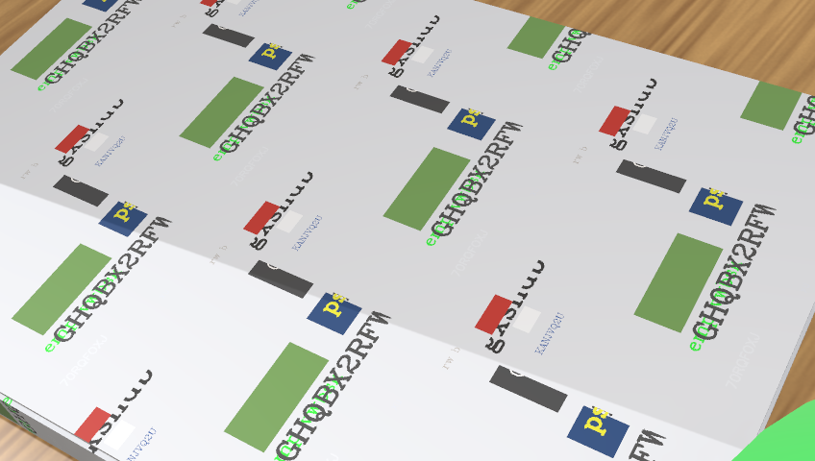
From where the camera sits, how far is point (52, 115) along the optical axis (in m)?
0.244

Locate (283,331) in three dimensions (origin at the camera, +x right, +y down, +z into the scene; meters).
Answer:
(-0.024, 0.019, 0.198)

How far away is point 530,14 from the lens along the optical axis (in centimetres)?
26.5

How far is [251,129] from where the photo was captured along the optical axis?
0.233 meters

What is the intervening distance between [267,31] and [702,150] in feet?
0.352

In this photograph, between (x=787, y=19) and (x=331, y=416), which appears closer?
(x=331, y=416)

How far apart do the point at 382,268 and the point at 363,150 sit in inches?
1.27

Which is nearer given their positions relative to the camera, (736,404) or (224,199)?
(736,404)

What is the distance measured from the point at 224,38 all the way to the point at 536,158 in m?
0.086

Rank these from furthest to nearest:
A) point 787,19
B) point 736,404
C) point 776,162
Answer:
point 787,19 → point 776,162 → point 736,404

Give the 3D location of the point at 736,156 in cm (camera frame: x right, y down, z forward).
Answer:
(6.6, -1.5, 21.0)

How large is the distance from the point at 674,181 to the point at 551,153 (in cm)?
2.6

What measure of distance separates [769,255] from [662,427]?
0.138 feet

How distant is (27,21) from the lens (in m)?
0.290

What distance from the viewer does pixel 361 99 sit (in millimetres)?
234

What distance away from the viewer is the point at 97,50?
0.257 meters

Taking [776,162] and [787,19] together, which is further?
[787,19]

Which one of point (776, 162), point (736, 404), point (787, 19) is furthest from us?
point (787, 19)

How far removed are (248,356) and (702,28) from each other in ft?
0.454

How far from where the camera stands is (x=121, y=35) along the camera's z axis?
0.851 ft

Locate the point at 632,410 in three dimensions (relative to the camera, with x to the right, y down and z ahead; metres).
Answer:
(0.039, 0.031, 0.179)

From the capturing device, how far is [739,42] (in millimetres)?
250

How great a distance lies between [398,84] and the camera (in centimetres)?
23.6
